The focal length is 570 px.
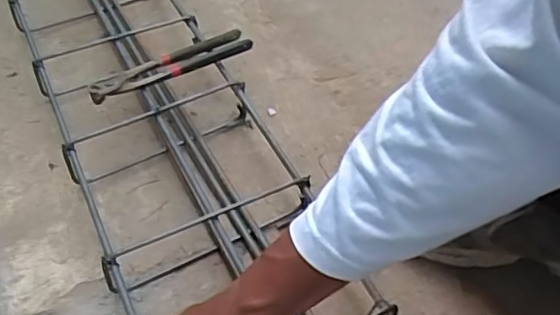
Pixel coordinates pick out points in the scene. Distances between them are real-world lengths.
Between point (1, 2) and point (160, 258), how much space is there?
55.9 cm

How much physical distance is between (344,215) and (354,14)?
572 millimetres

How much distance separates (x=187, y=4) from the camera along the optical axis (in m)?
0.95

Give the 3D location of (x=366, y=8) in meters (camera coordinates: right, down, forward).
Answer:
(0.134, -0.232, 0.888)

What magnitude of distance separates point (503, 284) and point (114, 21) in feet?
2.21

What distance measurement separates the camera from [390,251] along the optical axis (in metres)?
0.38

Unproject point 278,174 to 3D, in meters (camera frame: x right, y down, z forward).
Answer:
(-0.003, 0.021, 0.716)

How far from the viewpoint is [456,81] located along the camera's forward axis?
0.33m

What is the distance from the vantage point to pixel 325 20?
879 millimetres

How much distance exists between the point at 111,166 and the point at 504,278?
47.1cm

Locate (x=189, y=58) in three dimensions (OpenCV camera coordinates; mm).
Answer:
(-120, -130, 734)

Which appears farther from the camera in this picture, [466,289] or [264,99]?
[264,99]

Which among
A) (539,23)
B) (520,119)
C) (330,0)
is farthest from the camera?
(330,0)

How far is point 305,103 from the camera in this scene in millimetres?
790

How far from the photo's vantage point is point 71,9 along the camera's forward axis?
87.8 centimetres

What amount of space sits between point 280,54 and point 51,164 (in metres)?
0.37

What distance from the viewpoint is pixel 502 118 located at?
0.33 metres

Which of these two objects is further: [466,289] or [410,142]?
[466,289]

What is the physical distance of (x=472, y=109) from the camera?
1.076ft

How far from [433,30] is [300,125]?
250 millimetres

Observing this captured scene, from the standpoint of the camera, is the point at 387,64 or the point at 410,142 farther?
the point at 387,64

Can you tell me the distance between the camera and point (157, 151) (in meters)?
0.73

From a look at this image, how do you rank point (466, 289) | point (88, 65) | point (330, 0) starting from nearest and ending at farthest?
point (466, 289) → point (88, 65) → point (330, 0)
